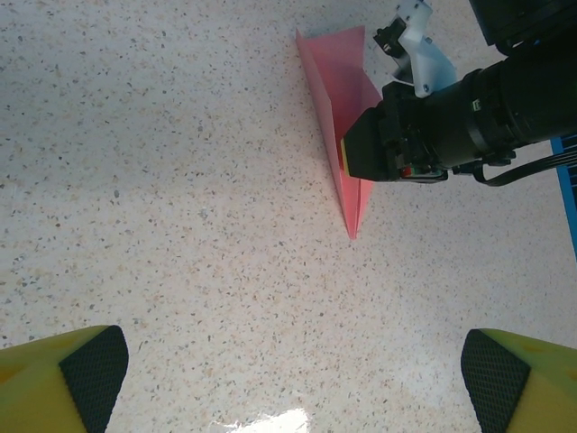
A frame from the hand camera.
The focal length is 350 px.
(1) Distance from the jaw tips to the plane seen at (332, 72) along the approach axis in cm?
Solution: 32.2 centimetres
(2) wrist cam: the plane seen at (332, 72) above or below the jaws' center line, how far
(Unit: cm)
Solution: up: 4.1 centimetres
(3) Tell me if the plane seen at (332, 72) is further right than the fingers. (yes/no)
Solution: yes
